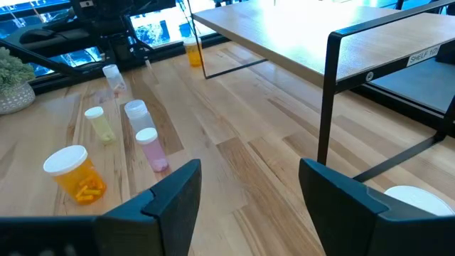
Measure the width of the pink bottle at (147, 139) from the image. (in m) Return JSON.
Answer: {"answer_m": 0.023}
